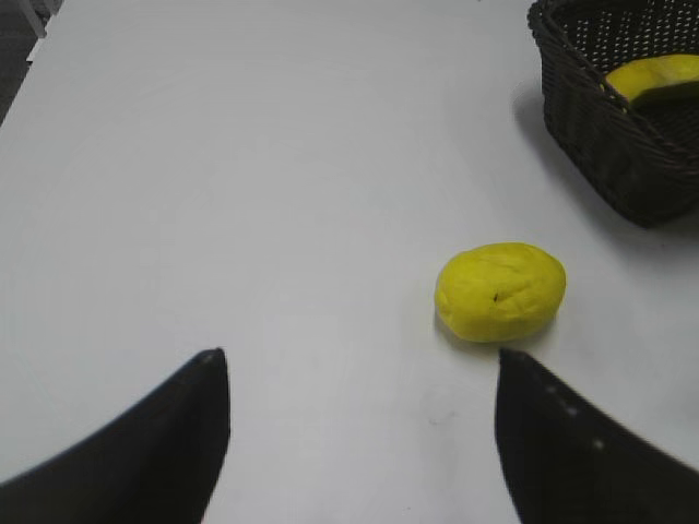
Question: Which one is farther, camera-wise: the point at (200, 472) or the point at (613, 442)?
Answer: the point at (200, 472)

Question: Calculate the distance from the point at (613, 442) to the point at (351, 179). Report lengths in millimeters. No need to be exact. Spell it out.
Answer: three hundred seventy-eight millimetres

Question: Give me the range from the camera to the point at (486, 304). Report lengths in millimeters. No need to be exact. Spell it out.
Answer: three hundred twenty-four millimetres

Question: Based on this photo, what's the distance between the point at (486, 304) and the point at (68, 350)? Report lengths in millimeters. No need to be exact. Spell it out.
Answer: two hundred eighty-two millimetres

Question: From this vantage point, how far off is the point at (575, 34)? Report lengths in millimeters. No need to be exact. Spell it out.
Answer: four hundred twenty-five millimetres

